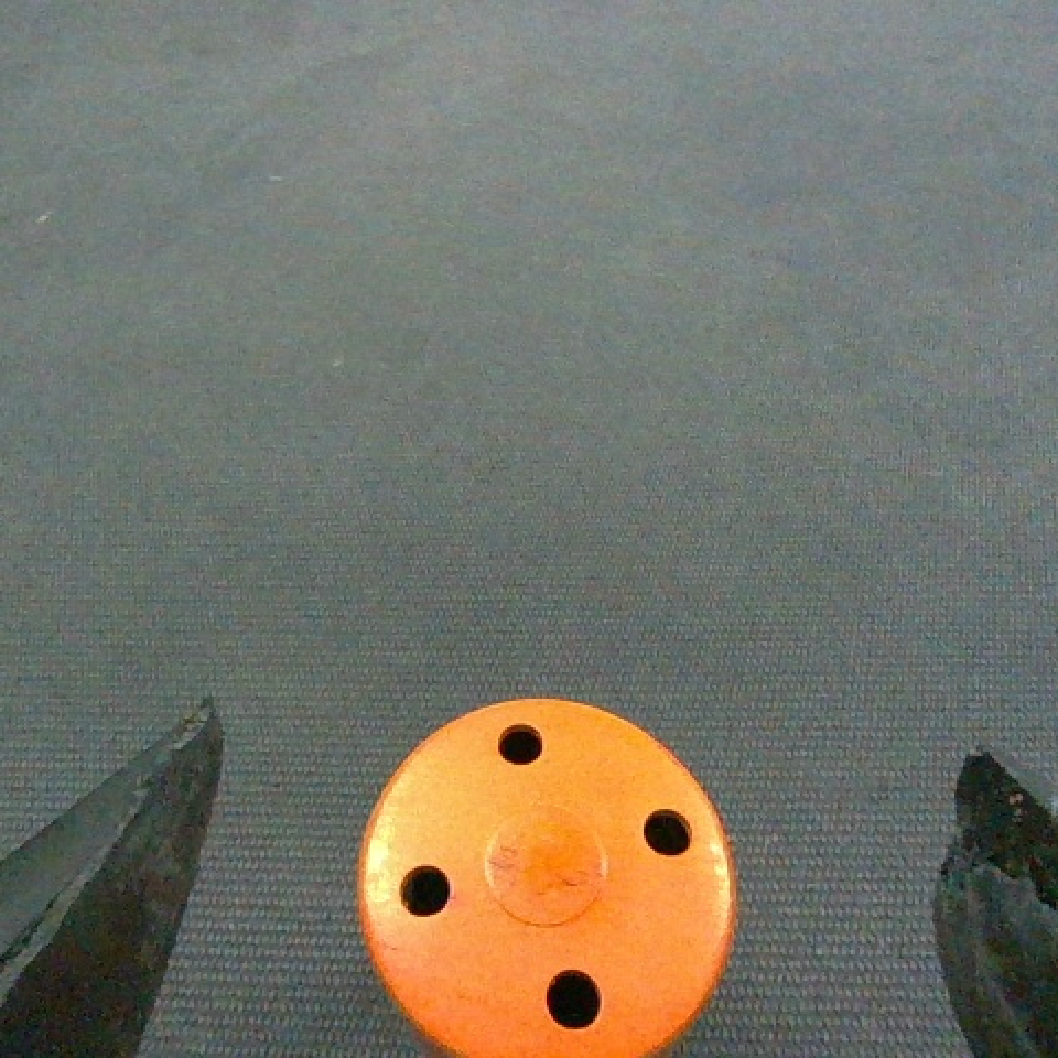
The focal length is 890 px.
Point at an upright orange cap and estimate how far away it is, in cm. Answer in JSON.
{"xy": [547, 873], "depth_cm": 10.2}
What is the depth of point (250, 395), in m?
0.296
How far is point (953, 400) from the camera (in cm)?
28.1
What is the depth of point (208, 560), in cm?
24.6
